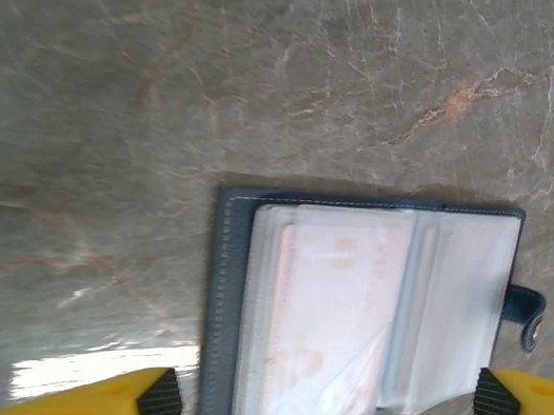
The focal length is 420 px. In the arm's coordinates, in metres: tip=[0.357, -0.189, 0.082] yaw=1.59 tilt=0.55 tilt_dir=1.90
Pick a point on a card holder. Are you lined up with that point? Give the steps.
Card holder: pixel (257, 217)
Going straight down, the gripper lands at: (237, 287)
Offset right in the image ~ 0.009 m
Offset up in the image ~ 0.025 m
Image right, in the arm's axes = (cos(yaw), sin(yaw)) = (cos(1.59), sin(1.59)) = (-0.019, 1.000)
Image up, in the arm's axes = (-sin(yaw), cos(yaw)) = (-1.000, -0.019)
Move = offset right * image right + offset up * image up = 0.009 * (-0.019, 1.000) + 0.025 * (-1.000, -0.019) = (-0.025, 0.009) m
New position = tip + move = (0.357, -0.189) + (-0.025, 0.009) = (0.332, -0.180) m
Length of the move = sqrt((-0.025)**2 + 0.009**2) = 0.027 m
Lined up (within 0.02 m)? 0.027 >= 0.02, so no
